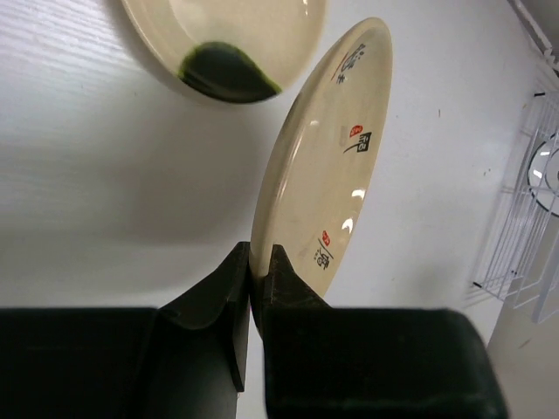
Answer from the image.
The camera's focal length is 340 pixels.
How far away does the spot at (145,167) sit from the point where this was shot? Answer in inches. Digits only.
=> 9
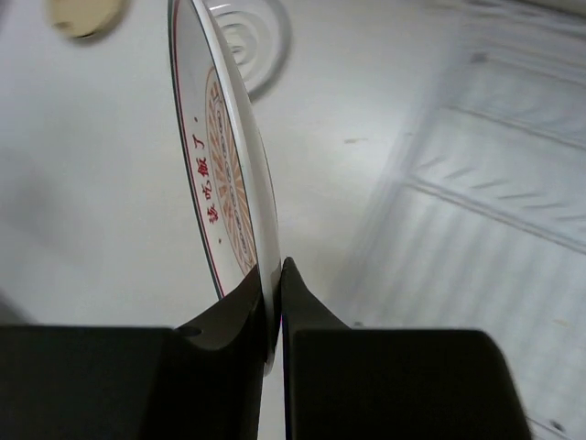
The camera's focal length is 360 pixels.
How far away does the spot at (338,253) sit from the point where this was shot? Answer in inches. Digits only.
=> 18
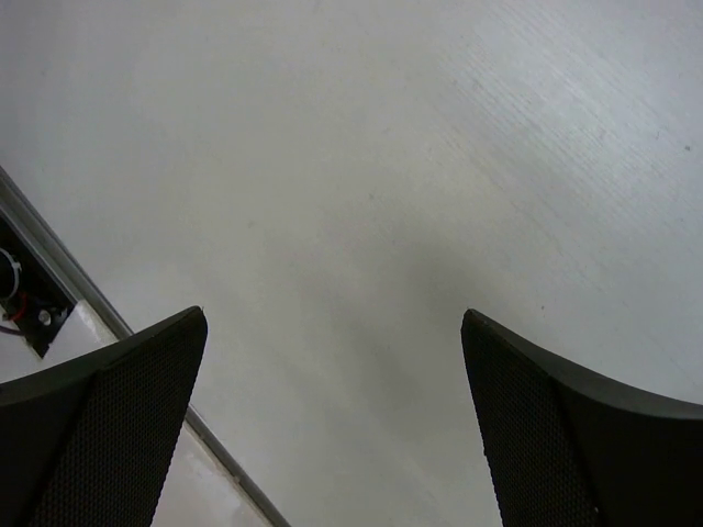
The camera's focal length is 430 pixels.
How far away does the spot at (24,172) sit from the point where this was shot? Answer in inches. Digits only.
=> 20
